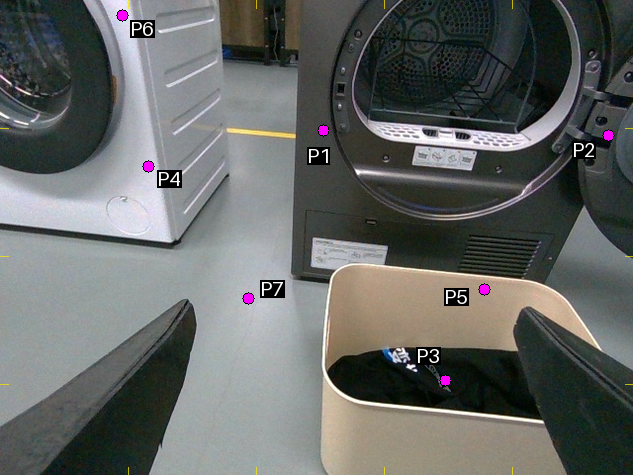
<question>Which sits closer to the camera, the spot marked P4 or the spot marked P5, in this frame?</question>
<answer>The spot marked P5</answer>
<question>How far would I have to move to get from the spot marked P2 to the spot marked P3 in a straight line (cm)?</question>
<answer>50.4 cm</answer>
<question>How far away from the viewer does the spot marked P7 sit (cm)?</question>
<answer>95.2 cm</answer>
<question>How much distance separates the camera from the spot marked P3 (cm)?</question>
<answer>62.0 cm</answer>
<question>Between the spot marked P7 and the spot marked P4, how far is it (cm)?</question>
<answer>40.1 cm</answer>
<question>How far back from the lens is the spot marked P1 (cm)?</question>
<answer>75.7 cm</answer>
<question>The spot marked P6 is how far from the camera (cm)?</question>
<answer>76.9 cm</answer>
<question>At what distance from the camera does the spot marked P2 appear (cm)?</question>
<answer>67.3 cm</answer>
